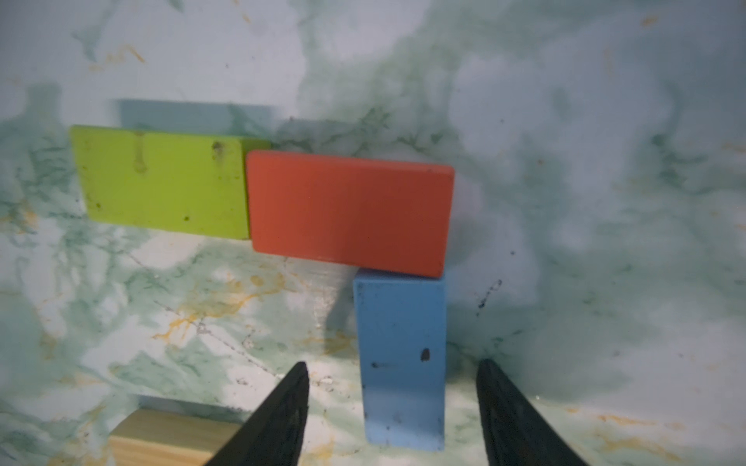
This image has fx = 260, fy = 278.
Question: Work out how the tool tip must move in its own frame to touch the blue block at 400,303.
Answer: For the tool tip to get to the blue block at 400,303, move it 0.3 cm right, 3.3 cm up and 0.1 cm back.

Question: Given the gripper's current pointing direction, how far ahead of the fingertips is the green block at 156,180?
Answer: Looking down the gripper's axis, the fingertips are behind the green block at 156,180 by 1.6 cm.

Question: Check the distance from my fingertips to the orange block at 361,212.
Answer: From the fingertips, the distance to the orange block at 361,212 comes to 5.9 cm.

Question: distance left right from fingers to the green block at 156,180?
Answer: For the fingers to line up with the green block at 156,180, the hand should shift 7.4 cm left.

Question: Per the end effector's camera, does it need to go up or down to point at the green block at 156,180?
Answer: To be aimed dead at the green block at 156,180, I should move in my camera view up.

